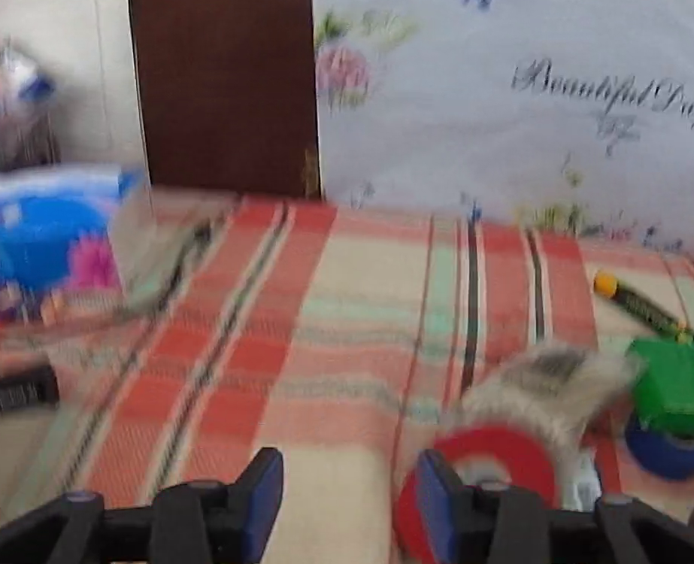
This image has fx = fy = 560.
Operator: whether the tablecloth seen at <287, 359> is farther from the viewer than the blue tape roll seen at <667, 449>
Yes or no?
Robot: Yes
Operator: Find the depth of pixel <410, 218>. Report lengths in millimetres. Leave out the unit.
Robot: 454
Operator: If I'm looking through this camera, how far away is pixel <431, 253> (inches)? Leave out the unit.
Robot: 16.1
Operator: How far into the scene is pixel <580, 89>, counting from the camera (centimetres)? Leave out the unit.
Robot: 38.7
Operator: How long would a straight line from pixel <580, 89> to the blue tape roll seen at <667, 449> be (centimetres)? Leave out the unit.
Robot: 27.3
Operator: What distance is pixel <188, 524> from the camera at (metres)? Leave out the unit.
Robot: 0.080
